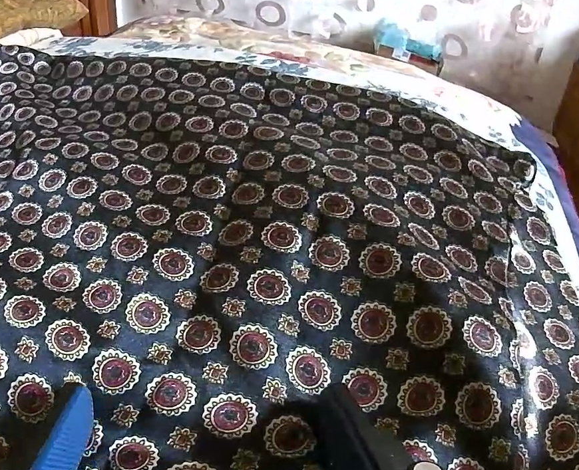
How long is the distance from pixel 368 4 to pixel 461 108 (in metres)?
0.957

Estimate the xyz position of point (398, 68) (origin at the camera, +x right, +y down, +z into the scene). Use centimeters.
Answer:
(38.2, -55.9, 128.3)

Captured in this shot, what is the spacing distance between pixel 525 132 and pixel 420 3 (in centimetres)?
94.2

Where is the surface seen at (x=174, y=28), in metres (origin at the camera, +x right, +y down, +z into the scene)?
(-0.351, -0.712, 1.244)

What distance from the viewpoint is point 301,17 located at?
185.4 centimetres

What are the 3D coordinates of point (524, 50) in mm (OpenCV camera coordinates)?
(1179, -913, 1631)

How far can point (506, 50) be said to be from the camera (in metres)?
1.662

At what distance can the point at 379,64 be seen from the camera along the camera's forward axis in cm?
128.1

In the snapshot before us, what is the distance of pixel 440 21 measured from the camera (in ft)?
5.563

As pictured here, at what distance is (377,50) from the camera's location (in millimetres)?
1709

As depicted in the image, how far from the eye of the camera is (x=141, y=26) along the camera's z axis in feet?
4.031

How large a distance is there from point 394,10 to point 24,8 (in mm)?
1799

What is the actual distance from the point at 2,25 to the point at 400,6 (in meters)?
1.846

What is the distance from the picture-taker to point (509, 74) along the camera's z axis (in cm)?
173.0

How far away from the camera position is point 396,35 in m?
1.724

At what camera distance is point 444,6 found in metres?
1.642
